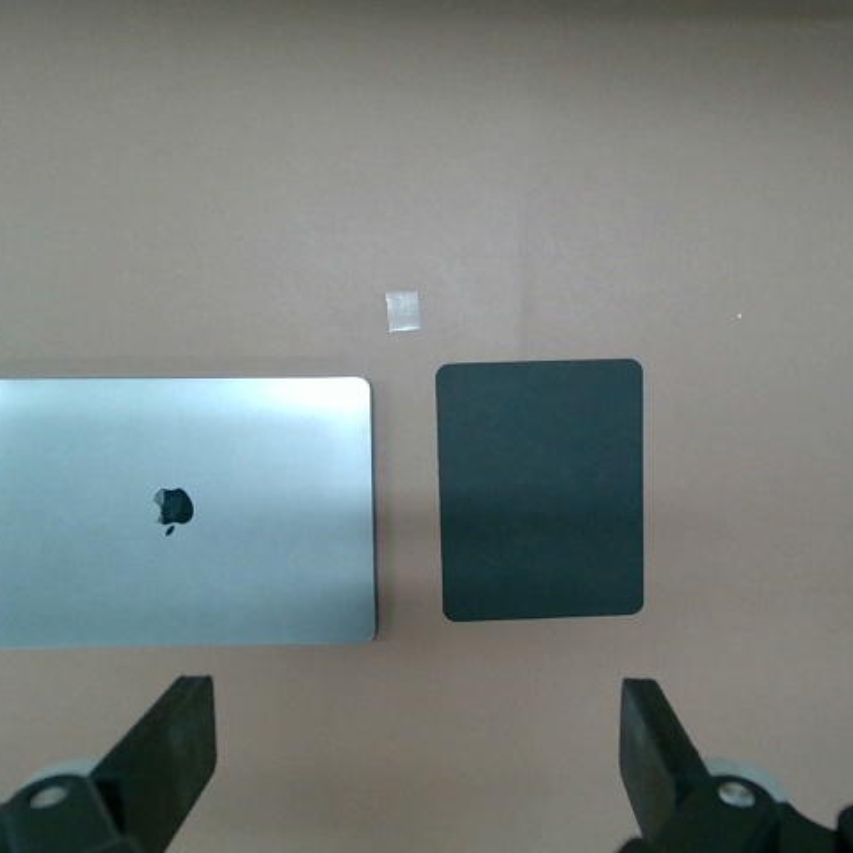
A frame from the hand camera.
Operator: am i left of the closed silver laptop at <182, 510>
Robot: No
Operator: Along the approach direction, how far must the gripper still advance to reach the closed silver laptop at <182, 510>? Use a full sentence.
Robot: Only counting the approach direction, the closed silver laptop at <182, 510> is forward of the fingertip plane by 14.4 in.
